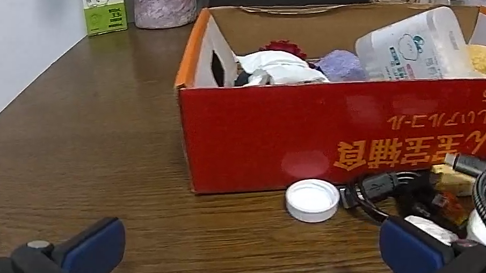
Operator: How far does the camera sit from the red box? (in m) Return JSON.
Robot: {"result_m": 0.229}
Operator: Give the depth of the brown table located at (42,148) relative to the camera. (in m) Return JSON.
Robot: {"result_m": 0.313}
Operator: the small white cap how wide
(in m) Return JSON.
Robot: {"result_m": 0.031}
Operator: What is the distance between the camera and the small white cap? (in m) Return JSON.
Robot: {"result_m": 0.226}
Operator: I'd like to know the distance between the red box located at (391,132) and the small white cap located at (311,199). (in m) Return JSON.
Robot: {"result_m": 0.062}
